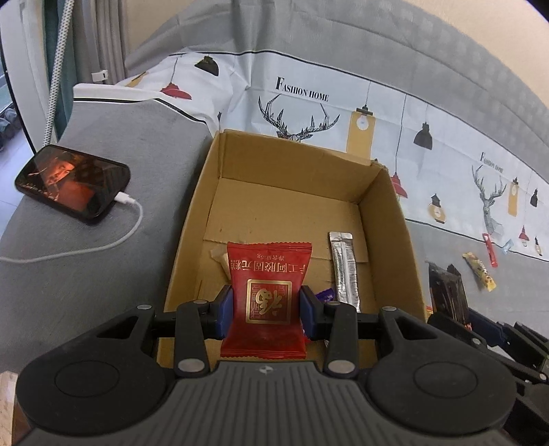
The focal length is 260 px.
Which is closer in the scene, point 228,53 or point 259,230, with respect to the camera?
point 259,230

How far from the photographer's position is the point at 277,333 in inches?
5.64

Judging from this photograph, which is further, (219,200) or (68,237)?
(219,200)

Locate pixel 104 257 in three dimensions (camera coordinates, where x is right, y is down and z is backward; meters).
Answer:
(-0.158, 0.028, -0.208)

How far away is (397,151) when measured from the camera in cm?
53.9

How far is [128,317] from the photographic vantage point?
0.269 feet

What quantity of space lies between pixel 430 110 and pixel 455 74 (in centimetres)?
14.6

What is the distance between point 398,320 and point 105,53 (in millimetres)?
932

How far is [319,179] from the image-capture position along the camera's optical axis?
0.43 m

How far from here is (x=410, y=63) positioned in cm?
45.3

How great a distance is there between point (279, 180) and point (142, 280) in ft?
0.94

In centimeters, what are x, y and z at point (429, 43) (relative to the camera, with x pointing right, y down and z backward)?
(40.6, -46.7, -41.2)

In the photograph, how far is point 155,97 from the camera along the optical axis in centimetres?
31.9

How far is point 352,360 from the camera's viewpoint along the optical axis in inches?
2.40

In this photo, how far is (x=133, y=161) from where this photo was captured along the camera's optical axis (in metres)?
0.27

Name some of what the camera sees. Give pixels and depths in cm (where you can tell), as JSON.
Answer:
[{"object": "red snack packet", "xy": [268, 294], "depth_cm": 14.9}, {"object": "open cardboard box", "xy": [292, 178], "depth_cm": 43.9}, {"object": "phone", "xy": [71, 180], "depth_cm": 21.4}, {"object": "purple wrapper", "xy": [324, 294]}, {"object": "white charging cable", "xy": [75, 252]}, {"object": "silver stick sachet", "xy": [345, 268], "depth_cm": 36.9}]

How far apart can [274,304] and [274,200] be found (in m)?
0.31

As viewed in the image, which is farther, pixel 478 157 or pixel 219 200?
pixel 478 157
